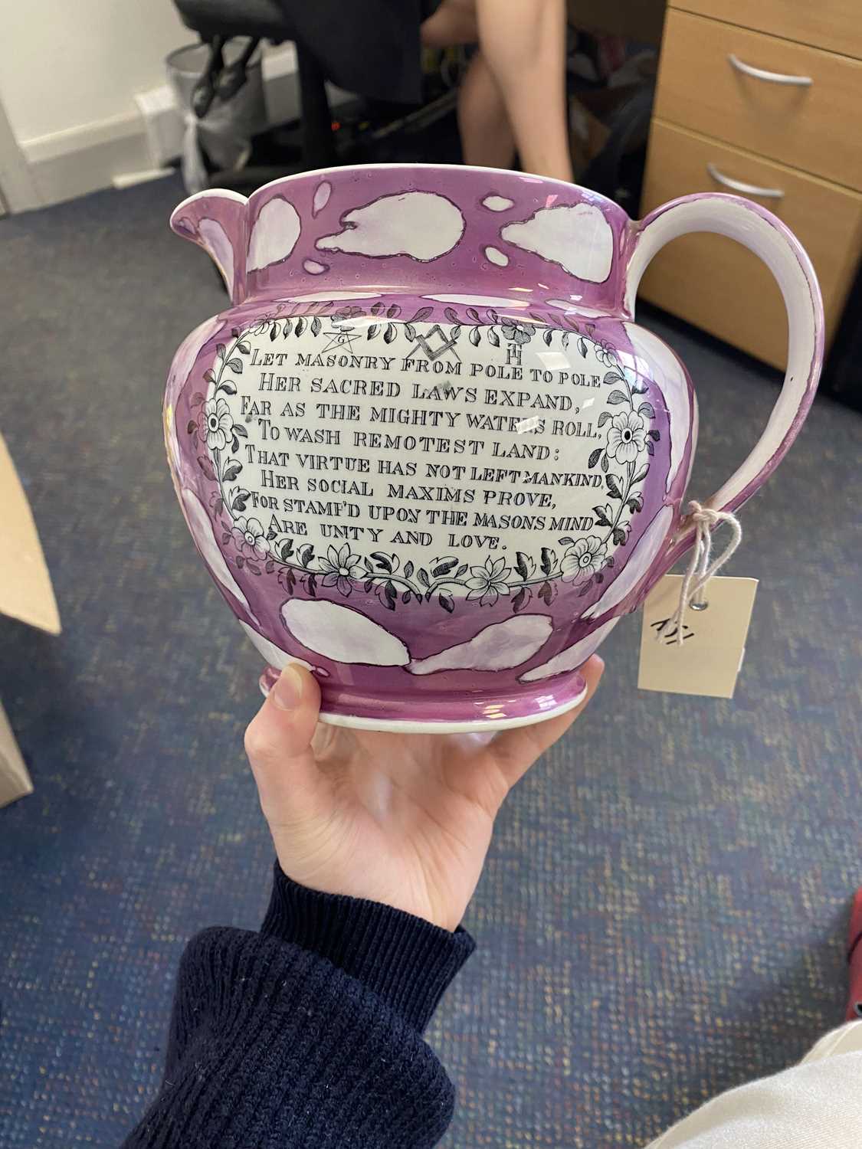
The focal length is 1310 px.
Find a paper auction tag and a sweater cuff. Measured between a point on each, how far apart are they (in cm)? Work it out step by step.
Paper auction tag: at (699, 638), depth ≈ 52.3 cm
Sweater cuff: at (372, 944), depth ≈ 49.5 cm
Gap across the image ≈ 17.4 cm
Depth gap = 52.3 - 49.5 = 2.8 cm
Straight-line distance = √(gap across the image² + depth gap²) = √(17.4² + 2.8²) = 17.6 cm
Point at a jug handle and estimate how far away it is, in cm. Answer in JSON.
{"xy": [798, 321], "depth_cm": 43.7}
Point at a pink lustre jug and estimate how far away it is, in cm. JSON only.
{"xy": [450, 431], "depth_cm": 40.5}
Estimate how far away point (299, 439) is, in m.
0.411
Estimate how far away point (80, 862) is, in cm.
75.2
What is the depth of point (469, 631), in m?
0.434
